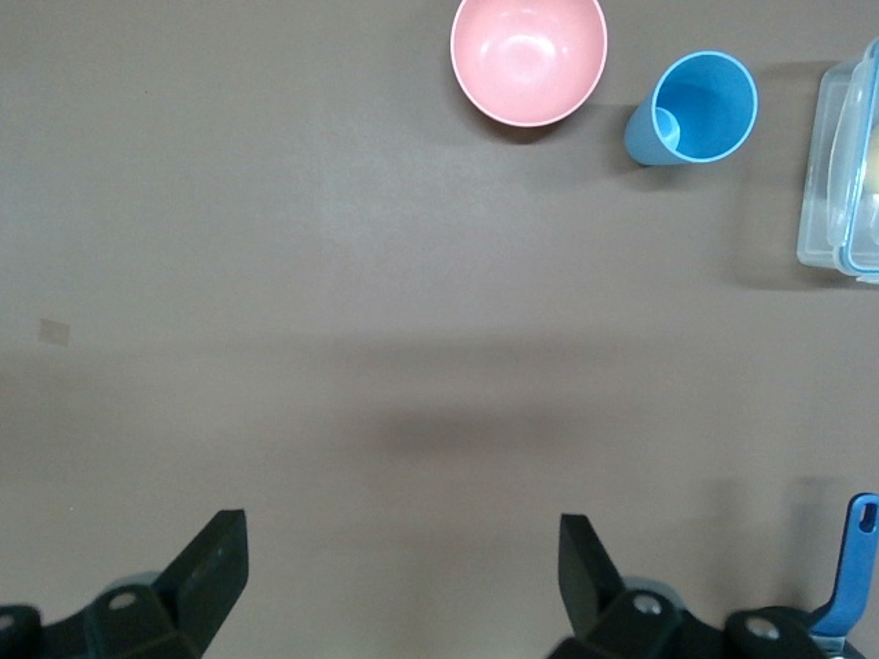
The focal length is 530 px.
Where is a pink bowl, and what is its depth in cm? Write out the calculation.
Position in the image: (529, 58)
Endpoints: (452, 63), (603, 63)
Size in pixels = 603 - 452 = 151 px
Physical size ≈ 13.4 cm
Distance from the camera = focal length × physical size / size in pixels = 530 × 13.4 / 151 = 47.0 cm
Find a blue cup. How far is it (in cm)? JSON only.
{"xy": [697, 117], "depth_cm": 48.6}
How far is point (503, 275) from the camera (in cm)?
53.8
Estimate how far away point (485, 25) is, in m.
0.484
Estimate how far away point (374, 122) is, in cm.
51.6
